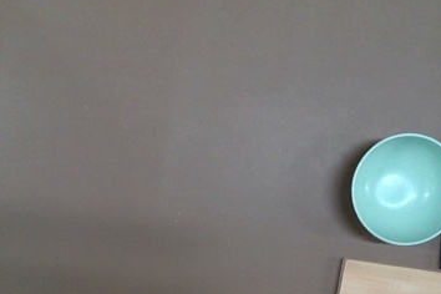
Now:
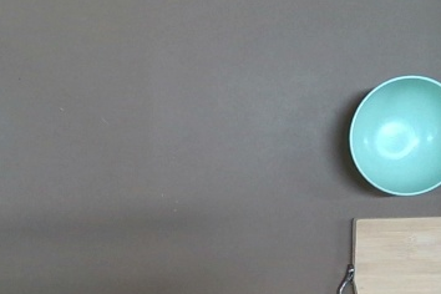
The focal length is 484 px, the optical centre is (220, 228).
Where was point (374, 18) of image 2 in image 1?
[392, 75]
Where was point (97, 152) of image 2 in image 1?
[114, 154]
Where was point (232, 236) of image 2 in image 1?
[227, 254]
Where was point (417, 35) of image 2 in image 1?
[430, 98]
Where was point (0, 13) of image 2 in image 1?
[47, 9]
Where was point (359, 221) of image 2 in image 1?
[348, 261]
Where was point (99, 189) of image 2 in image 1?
[109, 189]
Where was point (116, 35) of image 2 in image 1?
[151, 49]
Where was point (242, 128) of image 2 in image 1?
[253, 156]
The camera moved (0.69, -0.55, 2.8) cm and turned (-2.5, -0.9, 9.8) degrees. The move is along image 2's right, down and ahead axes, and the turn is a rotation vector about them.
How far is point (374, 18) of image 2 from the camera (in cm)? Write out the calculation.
Match in image 1: (392, 75)
Lens distortion: small
With the camera's turn undone = (392, 75) rotated by (2.5, 0.9, -9.8) degrees = (372, 22)
Shift in y = 22 − 18 = 4 px, too small to triangulate
Depth by eye ≈ 56.9 cm
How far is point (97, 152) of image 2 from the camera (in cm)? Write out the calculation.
Match in image 1: (114, 154)
Lens distortion: small
With the camera's turn undone = (114, 154) rotated by (2.5, 0.9, -9.8) degrees = (108, 151)
Shift in x = 108 − 97 = 11 px
Pixels from centre = 108 − 220 = -112 px
Depth = (focal length × move right − pixels from centre × move ahead) ÷ shift = (484 × 0.69 − (-112) × 2.8) ÷ 11 = (333.96 − (-313.6)) ÷ 11 = 647.56 ÷ 11 = 58.9 cm
